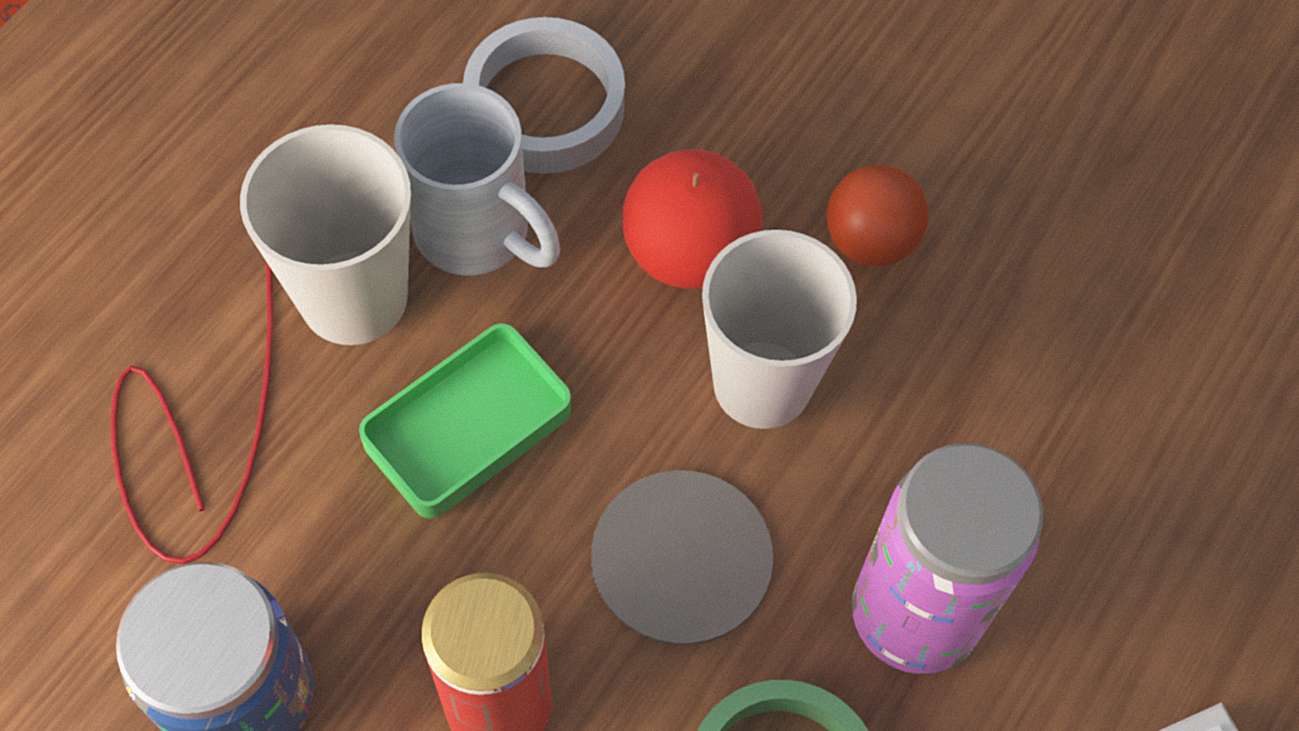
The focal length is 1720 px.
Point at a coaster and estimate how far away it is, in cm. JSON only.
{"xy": [681, 557], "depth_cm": 89.9}
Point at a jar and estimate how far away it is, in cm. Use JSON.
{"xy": [946, 557], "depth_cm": 74.6}
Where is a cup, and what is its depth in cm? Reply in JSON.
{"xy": [330, 222], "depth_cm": 94.8}
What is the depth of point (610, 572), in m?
0.895
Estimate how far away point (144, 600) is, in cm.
77.9
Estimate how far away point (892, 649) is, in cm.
85.4
